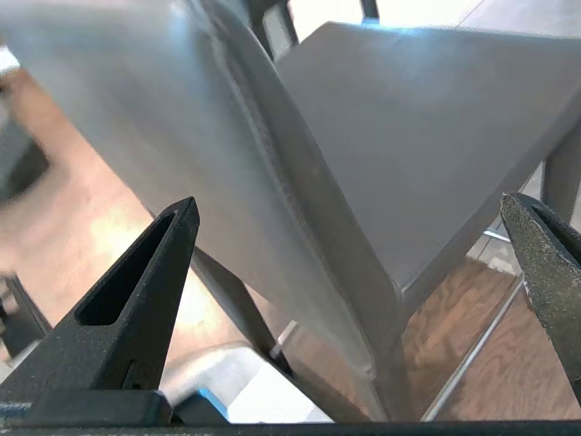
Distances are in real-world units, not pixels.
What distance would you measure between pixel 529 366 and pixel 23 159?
2115mm

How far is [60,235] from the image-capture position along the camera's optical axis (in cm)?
153.5

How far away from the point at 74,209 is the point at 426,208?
1635mm

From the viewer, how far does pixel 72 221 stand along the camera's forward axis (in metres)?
1.571

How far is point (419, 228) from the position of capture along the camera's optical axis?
0.293m

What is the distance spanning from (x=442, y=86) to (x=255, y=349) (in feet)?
1.798

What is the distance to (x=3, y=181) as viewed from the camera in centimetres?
176.6

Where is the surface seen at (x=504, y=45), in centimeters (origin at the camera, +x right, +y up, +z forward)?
(23.8, 19.2, 41.3)

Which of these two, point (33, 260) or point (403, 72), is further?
point (33, 260)

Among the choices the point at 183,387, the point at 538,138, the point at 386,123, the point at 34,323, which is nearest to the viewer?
the point at 538,138

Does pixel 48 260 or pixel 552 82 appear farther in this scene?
pixel 48 260

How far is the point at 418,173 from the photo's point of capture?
1.083 feet

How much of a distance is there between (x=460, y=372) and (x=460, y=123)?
562 mm

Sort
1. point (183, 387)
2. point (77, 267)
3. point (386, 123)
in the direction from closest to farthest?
point (386, 123)
point (183, 387)
point (77, 267)

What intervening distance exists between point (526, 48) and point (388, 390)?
0.379 meters

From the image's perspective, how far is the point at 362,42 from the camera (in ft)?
1.722

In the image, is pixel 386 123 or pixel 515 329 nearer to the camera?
pixel 386 123

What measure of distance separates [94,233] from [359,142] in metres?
1.330

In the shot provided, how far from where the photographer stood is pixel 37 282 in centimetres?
139.2

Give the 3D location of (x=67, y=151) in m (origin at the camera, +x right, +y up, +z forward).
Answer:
(-1.103, 0.330, 2.030)

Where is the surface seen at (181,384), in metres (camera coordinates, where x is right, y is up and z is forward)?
(-0.183, -0.284, 0.678)

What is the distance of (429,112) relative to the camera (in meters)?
0.379

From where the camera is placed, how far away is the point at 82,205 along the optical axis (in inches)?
63.87
